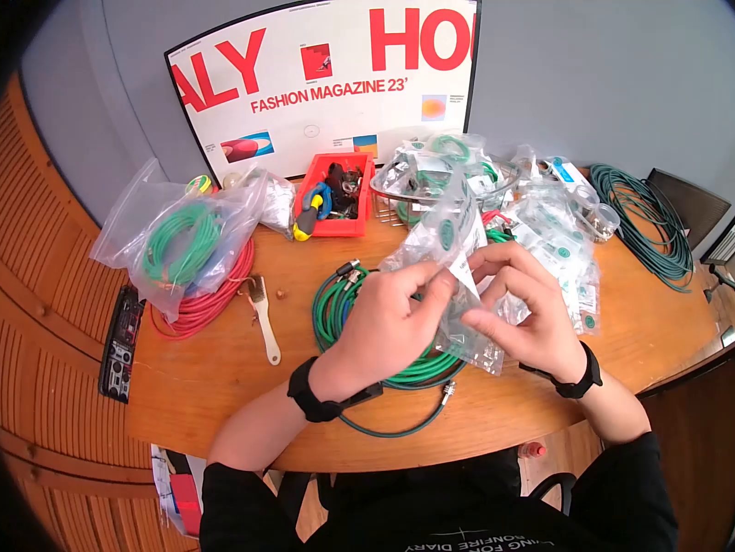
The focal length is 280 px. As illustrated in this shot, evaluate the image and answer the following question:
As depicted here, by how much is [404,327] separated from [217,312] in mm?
369

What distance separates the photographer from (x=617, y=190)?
0.529 meters

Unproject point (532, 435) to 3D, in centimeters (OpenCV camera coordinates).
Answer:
(22.9, 23.0, 30.3)

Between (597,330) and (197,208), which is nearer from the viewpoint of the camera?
(597,330)

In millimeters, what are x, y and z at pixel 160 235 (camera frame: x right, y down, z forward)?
(-388, -74, 419)

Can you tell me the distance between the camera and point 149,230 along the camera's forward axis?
430 mm

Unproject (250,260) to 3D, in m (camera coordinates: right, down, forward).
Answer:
(-0.213, -0.028, 0.482)

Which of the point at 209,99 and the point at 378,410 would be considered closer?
the point at 378,410

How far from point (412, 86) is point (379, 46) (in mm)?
108

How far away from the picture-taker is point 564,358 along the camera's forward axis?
201 mm

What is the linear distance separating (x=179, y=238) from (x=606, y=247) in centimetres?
82.8

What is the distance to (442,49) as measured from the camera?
1.246 ft

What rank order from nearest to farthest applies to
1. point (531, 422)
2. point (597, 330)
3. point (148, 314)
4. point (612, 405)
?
point (612, 405) → point (531, 422) → point (597, 330) → point (148, 314)

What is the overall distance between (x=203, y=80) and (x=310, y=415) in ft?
1.975

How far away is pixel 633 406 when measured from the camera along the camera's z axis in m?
0.205

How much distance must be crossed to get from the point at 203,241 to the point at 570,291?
0.606 metres

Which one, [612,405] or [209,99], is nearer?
[612,405]

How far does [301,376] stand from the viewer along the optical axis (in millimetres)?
233

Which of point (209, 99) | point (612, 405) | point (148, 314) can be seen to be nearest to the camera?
point (612, 405)

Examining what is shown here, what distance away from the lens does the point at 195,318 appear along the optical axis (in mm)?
415

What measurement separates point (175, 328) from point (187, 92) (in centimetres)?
46.5

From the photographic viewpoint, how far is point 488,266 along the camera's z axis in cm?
24.7

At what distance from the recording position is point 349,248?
19.56 inches
